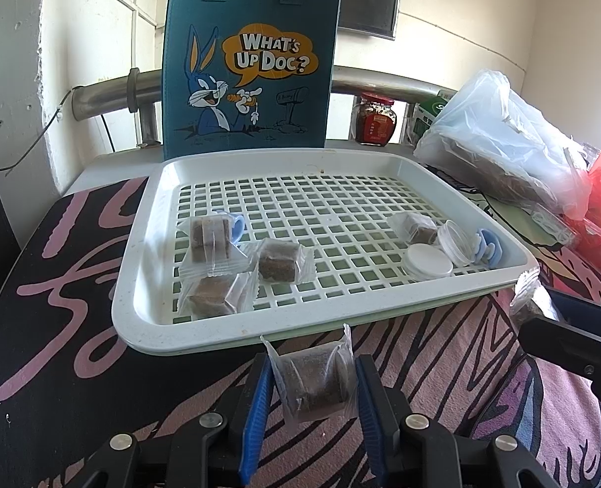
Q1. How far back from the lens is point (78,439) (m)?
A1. 0.100 m

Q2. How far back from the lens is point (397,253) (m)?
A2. 0.236 m

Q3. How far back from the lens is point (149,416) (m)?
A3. 0.122 m

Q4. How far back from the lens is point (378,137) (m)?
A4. 0.556 m

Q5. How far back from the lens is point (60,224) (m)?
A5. 0.258 m

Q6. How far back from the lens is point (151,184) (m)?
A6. 0.257 m

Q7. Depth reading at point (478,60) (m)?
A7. 1.621 m

